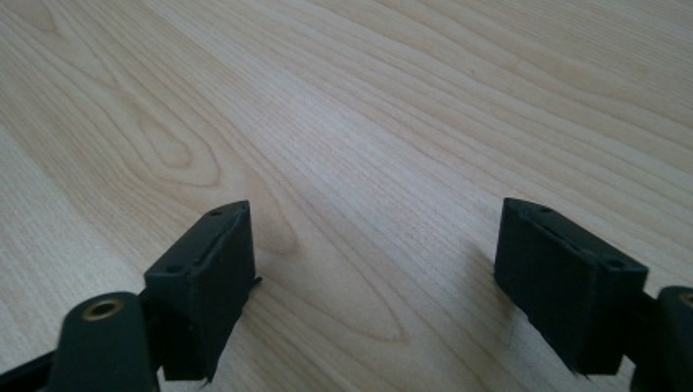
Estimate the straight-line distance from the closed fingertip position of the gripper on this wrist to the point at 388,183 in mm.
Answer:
15

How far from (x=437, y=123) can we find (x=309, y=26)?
0.254 ft

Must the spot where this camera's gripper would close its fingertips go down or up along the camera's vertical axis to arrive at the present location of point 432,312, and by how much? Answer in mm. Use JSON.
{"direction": "down", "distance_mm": 26}

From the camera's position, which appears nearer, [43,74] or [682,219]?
[682,219]

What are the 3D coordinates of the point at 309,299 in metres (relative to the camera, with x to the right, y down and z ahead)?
(-0.010, 0.030, 0.102)

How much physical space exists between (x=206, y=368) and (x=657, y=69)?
197mm

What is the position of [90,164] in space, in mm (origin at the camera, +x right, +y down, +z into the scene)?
(-90, -11, 125)

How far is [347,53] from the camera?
0.154 m

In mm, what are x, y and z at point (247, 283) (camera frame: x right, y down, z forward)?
(-24, 21, 87)

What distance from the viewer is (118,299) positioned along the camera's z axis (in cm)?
6.0

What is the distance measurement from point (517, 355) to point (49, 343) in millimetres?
126

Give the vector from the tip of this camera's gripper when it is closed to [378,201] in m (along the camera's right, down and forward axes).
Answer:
(0.002, -0.005, 0.005)

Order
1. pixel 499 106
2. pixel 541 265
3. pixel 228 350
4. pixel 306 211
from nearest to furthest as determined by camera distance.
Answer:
pixel 541 265, pixel 228 350, pixel 306 211, pixel 499 106

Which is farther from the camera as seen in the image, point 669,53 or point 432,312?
point 669,53

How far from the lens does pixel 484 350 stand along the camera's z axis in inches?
3.74

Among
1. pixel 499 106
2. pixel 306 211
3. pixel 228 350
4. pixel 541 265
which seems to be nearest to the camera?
pixel 541 265

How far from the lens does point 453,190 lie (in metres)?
0.120

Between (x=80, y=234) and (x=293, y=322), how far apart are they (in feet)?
0.243

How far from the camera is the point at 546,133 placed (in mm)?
132

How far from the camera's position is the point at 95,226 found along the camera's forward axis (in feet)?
0.371

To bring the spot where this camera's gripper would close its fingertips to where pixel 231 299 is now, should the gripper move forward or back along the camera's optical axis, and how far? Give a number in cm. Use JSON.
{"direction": "back", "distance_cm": 3.9}

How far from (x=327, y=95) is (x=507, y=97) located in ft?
0.235

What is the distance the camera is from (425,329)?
9.8 centimetres

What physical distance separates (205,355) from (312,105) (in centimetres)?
10.0

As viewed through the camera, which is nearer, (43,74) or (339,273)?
(339,273)

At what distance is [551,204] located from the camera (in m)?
0.117

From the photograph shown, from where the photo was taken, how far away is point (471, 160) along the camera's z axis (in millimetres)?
126
